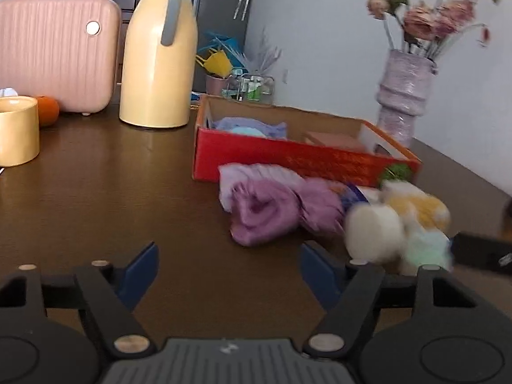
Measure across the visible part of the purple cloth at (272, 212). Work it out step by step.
Physical span ≈ 11.5 cm
Endpoints: (231, 212), (343, 212)
Span in the image = 343 − 231 = 112 px
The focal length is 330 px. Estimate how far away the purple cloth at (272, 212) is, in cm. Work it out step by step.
Depth = focal length × physical span ÷ span in the image = 330 × 11.5 ÷ 112 = 33.9 cm
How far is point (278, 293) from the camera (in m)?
0.261
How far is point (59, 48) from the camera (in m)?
0.542
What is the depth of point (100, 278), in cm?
8.5
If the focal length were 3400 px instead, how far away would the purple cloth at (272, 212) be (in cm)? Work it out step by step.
Depth = focal length × physical span ÷ span in the image = 3400 × 11.5 ÷ 112 = 349.1 cm
